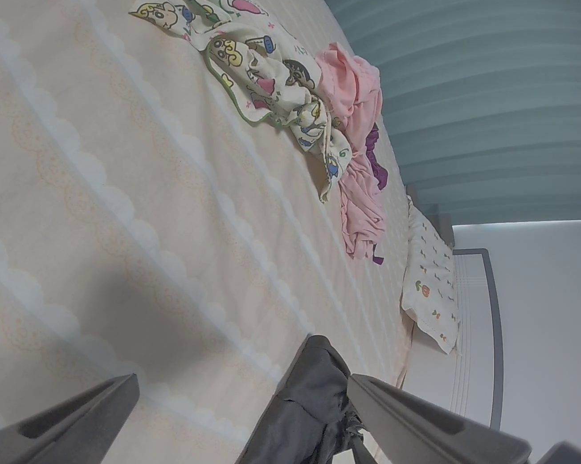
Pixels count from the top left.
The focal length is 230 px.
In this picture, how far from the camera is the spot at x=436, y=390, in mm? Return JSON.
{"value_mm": 752}
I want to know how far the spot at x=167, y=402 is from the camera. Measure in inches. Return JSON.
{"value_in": 4.9}
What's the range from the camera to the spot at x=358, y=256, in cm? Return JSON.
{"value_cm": 42.9}
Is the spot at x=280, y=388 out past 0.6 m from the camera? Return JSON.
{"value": false}
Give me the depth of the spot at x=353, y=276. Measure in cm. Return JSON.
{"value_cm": 44.5}
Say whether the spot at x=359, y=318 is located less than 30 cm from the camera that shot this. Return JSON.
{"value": false}
